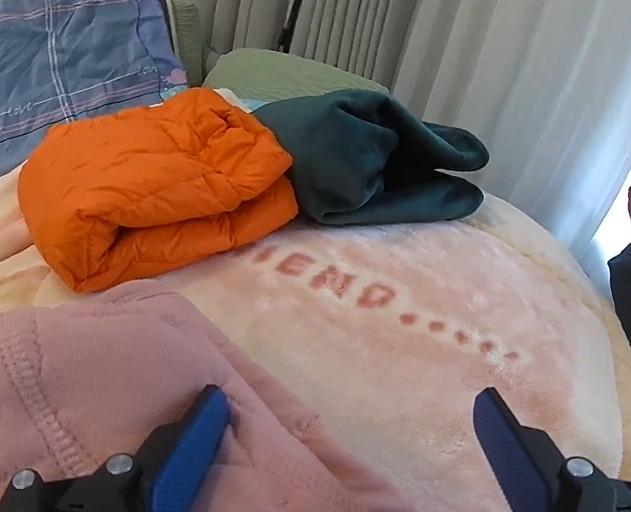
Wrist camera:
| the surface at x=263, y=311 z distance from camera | 26.7 centimeters. |
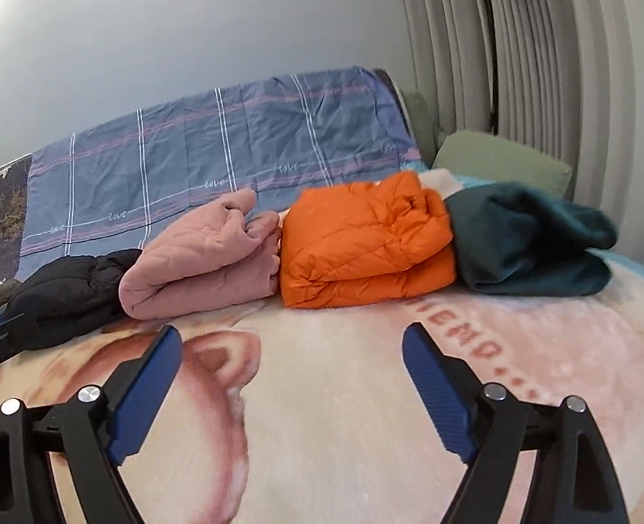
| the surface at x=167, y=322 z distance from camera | 39.7 centimeters. |
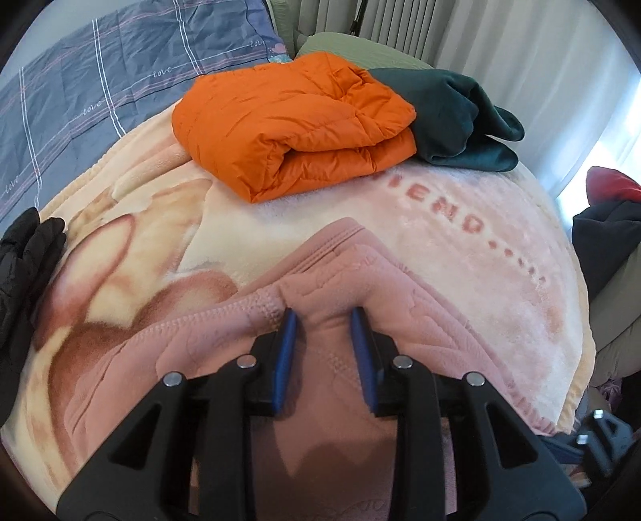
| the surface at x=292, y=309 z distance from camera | 11.6 centimeters. |
